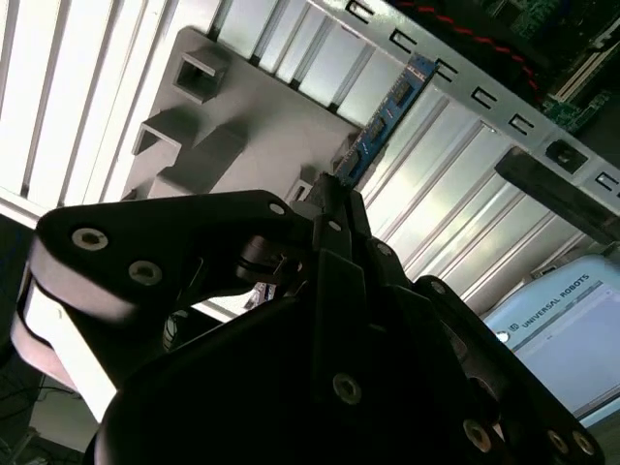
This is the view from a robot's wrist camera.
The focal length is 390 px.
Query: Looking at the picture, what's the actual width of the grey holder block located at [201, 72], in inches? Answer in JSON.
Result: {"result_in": 1.5}
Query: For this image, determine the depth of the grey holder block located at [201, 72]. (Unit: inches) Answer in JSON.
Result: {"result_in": 12.7}
